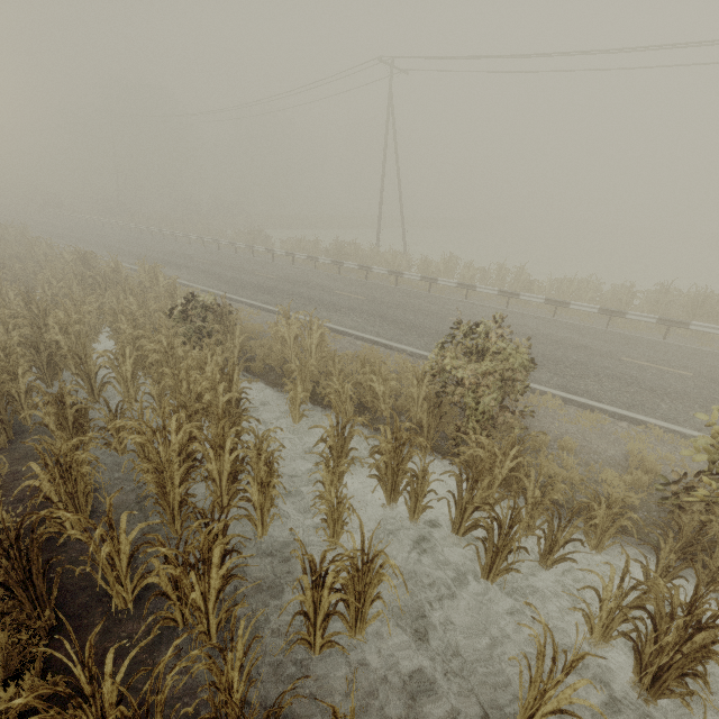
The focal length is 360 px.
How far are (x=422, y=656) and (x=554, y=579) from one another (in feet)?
7.90

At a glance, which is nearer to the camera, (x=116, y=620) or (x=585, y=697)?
(x=585, y=697)

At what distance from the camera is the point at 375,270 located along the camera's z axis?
2016 centimetres

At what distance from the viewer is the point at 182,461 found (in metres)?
6.10

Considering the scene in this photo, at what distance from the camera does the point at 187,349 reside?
852cm

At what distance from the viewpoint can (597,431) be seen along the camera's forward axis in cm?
821

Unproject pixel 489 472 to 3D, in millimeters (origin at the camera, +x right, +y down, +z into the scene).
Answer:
(2143, 1865, 5938)

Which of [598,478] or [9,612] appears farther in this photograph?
[598,478]

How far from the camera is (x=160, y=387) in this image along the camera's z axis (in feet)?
24.3

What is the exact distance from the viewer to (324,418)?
8.73 meters

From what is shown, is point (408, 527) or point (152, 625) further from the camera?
point (408, 527)

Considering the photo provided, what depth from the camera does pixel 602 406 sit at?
29.4 feet

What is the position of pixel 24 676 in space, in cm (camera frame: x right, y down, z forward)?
(-328, 311, 352)

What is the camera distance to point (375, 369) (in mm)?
7656

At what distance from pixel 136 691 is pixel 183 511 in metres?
2.46

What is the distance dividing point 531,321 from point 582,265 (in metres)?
26.3

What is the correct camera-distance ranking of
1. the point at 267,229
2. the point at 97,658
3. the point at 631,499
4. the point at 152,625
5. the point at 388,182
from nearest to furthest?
the point at 97,658
the point at 152,625
the point at 631,499
the point at 267,229
the point at 388,182

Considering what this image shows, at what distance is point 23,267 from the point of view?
658 inches

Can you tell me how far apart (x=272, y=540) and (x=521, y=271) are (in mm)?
17532

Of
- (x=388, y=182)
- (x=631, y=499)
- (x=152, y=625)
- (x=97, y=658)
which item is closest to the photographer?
(x=97, y=658)

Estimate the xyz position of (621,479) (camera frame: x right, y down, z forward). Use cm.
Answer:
(496, 226, 679)

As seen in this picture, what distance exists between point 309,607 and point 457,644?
2071 mm
